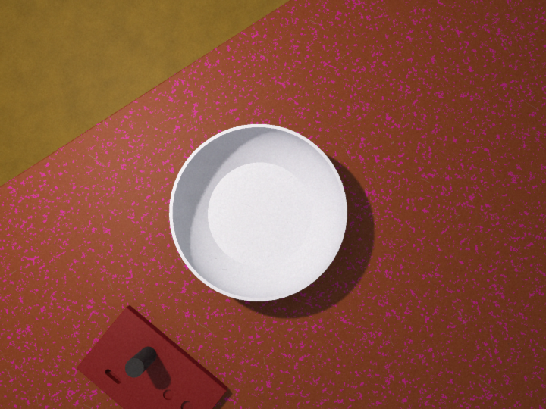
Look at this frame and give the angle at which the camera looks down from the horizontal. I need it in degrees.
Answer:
85 deg
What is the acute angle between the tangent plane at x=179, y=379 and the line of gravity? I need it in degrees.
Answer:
90 deg
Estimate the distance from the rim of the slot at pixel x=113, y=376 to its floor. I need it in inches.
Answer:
0.3 inches
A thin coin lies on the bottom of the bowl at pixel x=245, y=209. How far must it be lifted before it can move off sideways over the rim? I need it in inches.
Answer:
1.7 inches
